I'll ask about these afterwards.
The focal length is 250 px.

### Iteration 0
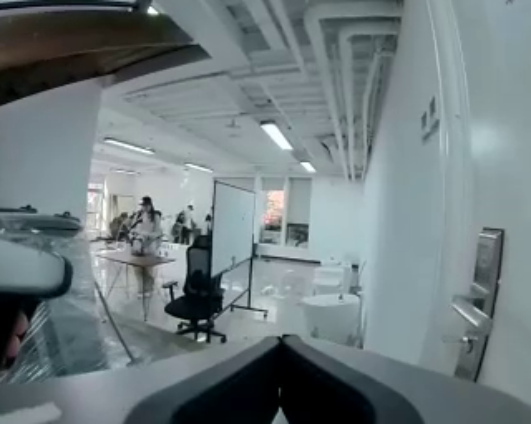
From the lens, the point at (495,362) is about 26.2 cm away.
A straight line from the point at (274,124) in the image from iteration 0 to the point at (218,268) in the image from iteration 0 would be 194.4 cm long.

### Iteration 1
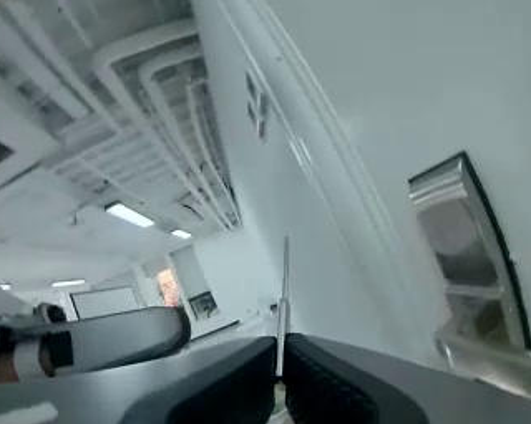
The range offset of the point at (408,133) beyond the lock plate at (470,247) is 3.0 cm.
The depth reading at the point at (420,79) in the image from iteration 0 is 80.3 cm.
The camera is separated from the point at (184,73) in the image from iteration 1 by 135.9 cm.
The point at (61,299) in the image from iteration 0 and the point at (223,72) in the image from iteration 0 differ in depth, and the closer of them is the point at (61,299) in the image from iteration 0.
